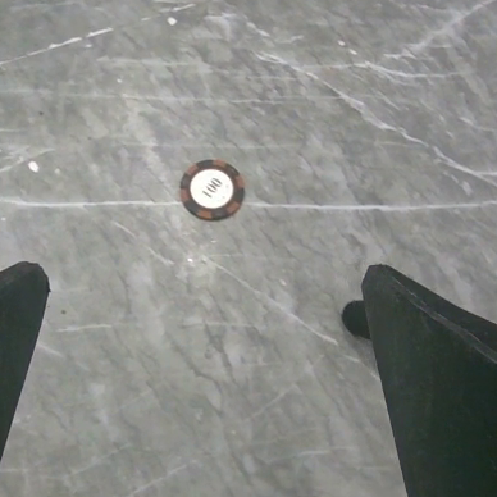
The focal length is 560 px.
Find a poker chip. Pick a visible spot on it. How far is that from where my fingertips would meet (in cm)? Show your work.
Where the fingertips would meet: pixel (199, 278), depth ≈ 14.9 cm
Poker chip: pixel (213, 185), depth ≈ 35.0 cm
Ahead = object depth − fingertip depth = 35.0 − 14.9 = 20.1 cm
Right of the fingertips ≈ 0.1 cm
Down from the fingertips ≈ -3.4 cm
Distance = √(ahead² + right² + down²) = √(20.1² + 0.1² + (-3.4)²) = 20.4 cm
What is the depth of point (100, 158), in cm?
35.6
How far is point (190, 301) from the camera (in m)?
0.33
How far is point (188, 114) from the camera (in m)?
0.37
